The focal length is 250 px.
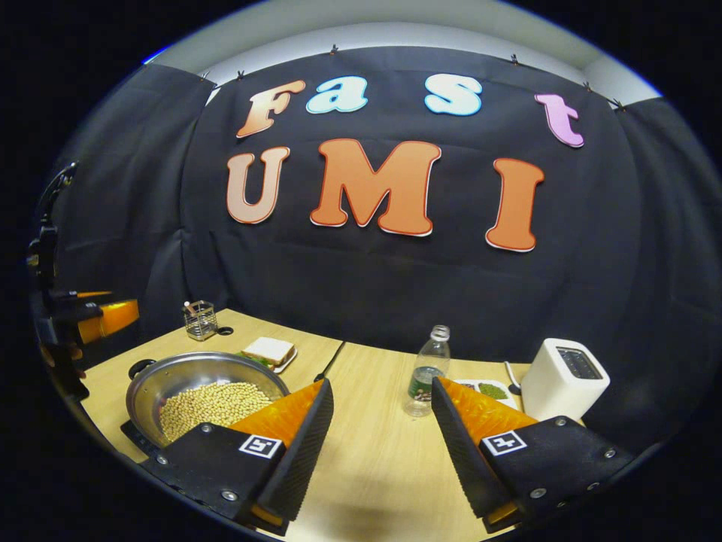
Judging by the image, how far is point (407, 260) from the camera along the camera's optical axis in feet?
2.120

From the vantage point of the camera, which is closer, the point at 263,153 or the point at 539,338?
the point at 539,338

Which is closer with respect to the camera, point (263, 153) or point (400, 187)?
point (400, 187)

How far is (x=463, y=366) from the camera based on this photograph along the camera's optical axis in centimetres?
56.5

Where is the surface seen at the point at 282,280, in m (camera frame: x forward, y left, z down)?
(0.752, 0.255, 0.033)

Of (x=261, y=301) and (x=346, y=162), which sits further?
(x=261, y=301)

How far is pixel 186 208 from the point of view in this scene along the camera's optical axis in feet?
2.694

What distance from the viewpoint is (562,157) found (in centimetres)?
45.6

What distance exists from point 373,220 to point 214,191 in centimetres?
66.6

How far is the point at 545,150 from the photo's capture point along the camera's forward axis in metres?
0.468

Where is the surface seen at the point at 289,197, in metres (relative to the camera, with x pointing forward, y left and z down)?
(0.694, 0.225, -0.256)

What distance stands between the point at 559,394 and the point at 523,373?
0.282 metres

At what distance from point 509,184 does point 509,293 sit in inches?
13.89

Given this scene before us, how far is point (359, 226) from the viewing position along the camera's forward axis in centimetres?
65.4

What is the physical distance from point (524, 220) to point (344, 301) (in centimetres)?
59.2

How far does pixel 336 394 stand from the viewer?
43.8 centimetres

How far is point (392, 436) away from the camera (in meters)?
0.327

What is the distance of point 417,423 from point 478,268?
46.9 cm

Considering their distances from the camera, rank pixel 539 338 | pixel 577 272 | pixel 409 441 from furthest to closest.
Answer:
1. pixel 539 338
2. pixel 577 272
3. pixel 409 441

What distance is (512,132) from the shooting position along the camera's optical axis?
1.585 feet

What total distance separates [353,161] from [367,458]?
77.0 cm

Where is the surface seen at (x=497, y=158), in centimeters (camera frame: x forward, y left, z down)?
(52.1, -36.8, -35.8)

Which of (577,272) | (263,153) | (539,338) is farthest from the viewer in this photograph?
(263,153)
